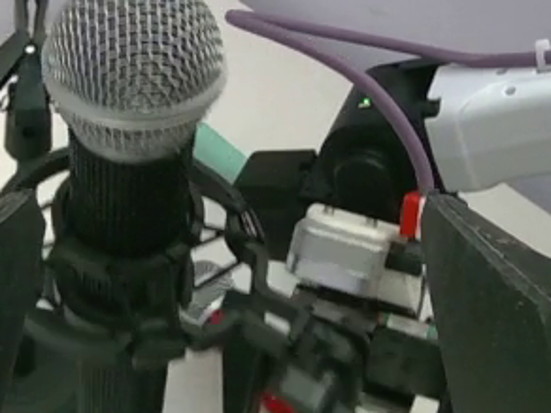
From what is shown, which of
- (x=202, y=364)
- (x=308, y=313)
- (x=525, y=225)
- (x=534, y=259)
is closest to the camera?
(x=534, y=259)

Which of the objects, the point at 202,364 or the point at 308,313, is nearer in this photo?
the point at 308,313

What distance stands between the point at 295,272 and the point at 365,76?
115mm

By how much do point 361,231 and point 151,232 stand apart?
0.110 meters

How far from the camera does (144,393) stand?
327 millimetres

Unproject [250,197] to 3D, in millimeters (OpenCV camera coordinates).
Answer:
(-16, -6, 455)

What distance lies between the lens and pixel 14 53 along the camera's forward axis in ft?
1.044

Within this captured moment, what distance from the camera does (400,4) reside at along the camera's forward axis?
2.752 ft

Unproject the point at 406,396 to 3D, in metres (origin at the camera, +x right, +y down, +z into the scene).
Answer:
(0.070, 0.101, 0.411)

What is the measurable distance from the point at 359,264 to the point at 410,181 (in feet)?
0.233

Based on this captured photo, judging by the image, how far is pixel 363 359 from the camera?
376 mm

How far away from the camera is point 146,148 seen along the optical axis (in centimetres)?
24.3

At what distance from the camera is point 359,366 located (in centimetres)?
37.3

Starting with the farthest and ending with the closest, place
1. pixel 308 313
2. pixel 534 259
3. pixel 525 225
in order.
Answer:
pixel 525 225 > pixel 308 313 > pixel 534 259

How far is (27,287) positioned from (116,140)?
0.324 feet

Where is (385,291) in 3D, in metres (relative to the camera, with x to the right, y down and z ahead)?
(0.051, 0.039, 0.352)

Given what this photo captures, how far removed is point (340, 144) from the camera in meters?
0.405

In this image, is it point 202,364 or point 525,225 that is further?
point 525,225

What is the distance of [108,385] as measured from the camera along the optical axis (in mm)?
318

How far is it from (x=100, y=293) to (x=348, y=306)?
14.1cm

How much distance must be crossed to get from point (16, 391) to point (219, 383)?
0.150 metres

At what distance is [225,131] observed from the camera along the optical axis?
0.773 meters
